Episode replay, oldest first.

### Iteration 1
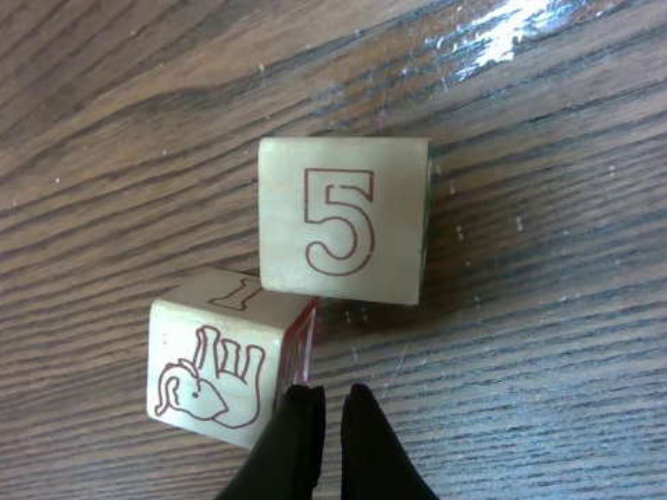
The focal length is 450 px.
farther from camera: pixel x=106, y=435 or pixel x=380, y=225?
pixel x=106, y=435
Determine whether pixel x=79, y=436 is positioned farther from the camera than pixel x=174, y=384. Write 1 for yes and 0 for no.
1
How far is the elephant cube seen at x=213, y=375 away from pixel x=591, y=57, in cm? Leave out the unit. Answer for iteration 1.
10.1

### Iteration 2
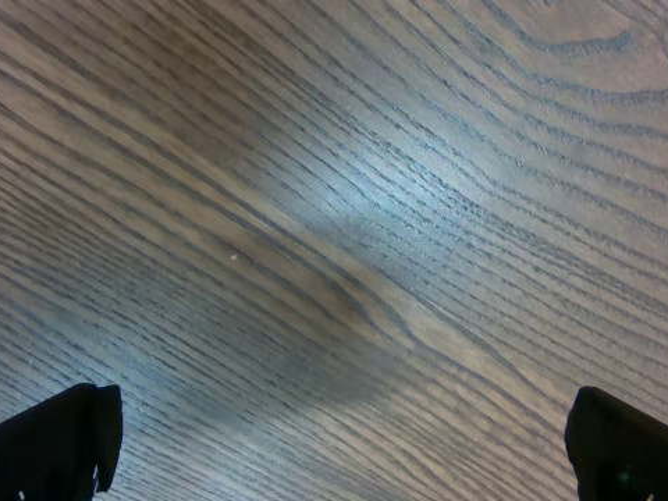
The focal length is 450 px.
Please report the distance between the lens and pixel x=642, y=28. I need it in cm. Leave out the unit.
16.2
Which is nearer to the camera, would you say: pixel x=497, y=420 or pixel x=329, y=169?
pixel x=329, y=169
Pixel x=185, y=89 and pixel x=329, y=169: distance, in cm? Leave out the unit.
5.3

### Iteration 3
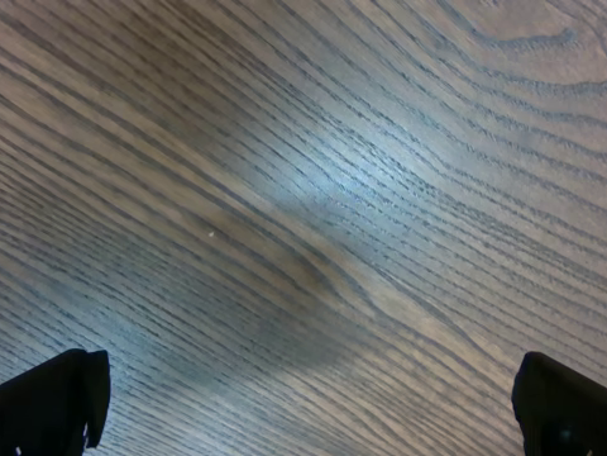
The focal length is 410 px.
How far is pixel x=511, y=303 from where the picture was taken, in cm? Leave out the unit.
18.0

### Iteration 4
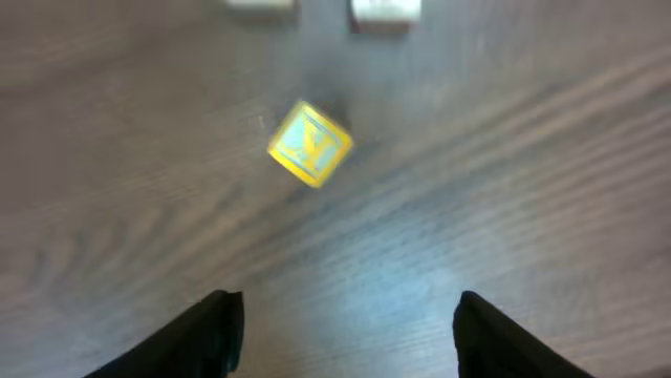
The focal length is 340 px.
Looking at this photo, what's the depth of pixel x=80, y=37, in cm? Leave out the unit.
18.0
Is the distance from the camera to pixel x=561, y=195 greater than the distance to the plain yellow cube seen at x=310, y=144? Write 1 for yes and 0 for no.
1
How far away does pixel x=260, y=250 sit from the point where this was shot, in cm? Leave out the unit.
20.7

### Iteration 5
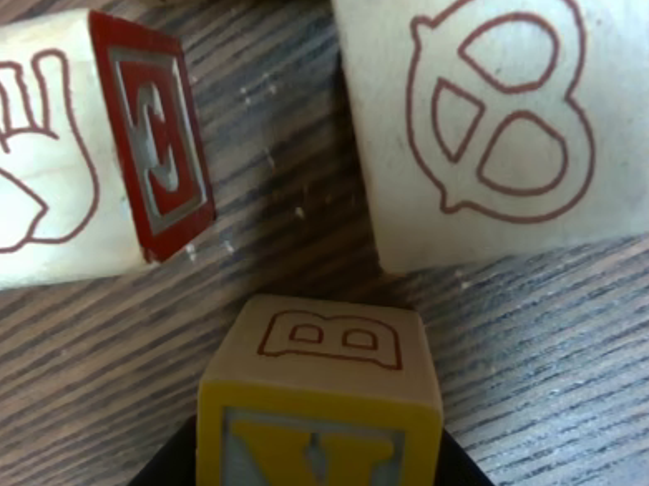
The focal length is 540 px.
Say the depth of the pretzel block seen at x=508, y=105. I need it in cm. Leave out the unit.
5.3
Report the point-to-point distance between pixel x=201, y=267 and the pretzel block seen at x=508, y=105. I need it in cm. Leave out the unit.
5.8
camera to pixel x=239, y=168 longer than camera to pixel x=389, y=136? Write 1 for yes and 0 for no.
1
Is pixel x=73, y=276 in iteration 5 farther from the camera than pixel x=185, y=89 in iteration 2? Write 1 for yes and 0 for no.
0

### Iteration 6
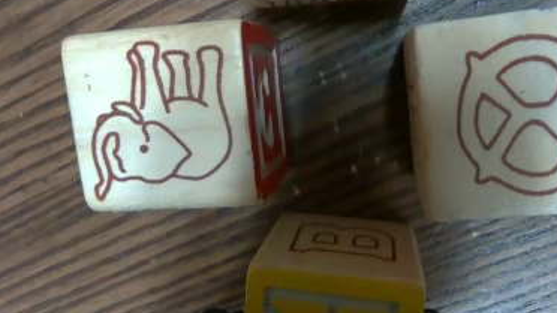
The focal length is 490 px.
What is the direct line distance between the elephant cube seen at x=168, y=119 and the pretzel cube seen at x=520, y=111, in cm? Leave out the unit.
5.3
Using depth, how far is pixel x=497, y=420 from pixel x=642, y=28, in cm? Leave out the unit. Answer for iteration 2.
15.6
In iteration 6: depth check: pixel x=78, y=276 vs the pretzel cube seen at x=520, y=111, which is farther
pixel x=78, y=276
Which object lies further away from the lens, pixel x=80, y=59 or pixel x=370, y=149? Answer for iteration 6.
pixel x=370, y=149
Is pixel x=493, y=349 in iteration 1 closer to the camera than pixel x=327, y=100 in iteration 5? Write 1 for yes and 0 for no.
0
